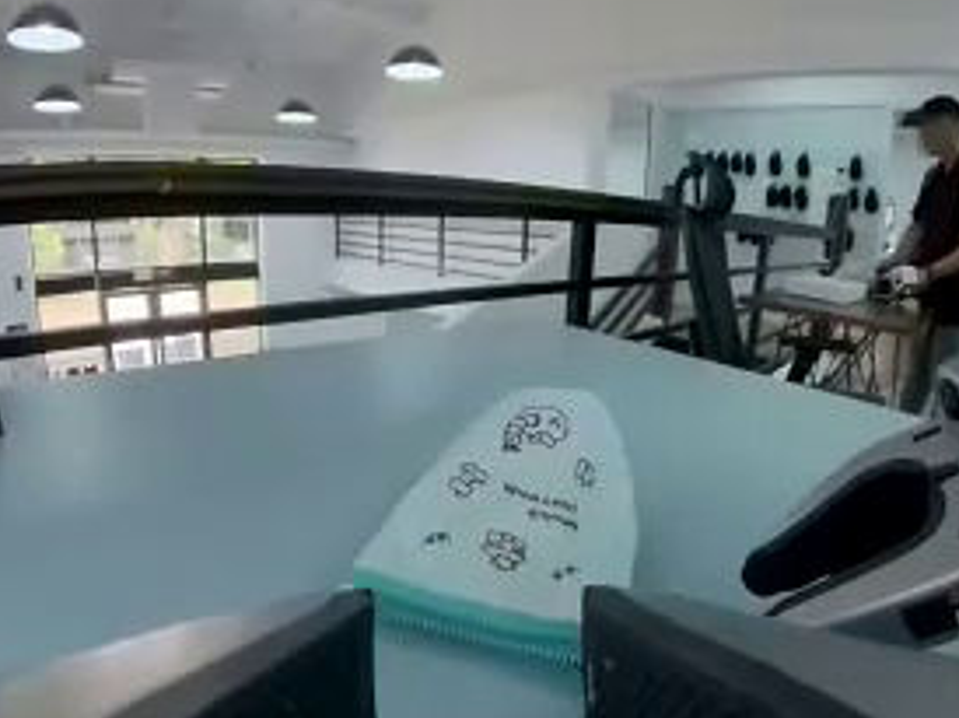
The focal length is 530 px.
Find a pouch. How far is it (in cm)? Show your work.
Position in the image: (516, 506)
Opposite edges: (412, 494), (635, 540)
Apparent size = sqrt((635 - 412)^2 + (540 - 494)^2) = 228 px
Physical size: about 12.5 cm
Depth = focal length * physical size / apparent size = 530 * 12.5 / 228 = 29.1 cm
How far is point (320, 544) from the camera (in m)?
0.32
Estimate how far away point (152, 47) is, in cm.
499.6
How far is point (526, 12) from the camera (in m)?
5.11
